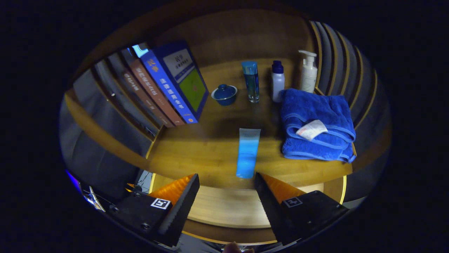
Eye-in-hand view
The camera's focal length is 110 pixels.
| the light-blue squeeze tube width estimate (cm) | 3.9 |
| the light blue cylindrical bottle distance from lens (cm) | 22.5 |
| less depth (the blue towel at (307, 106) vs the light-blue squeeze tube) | blue towel |
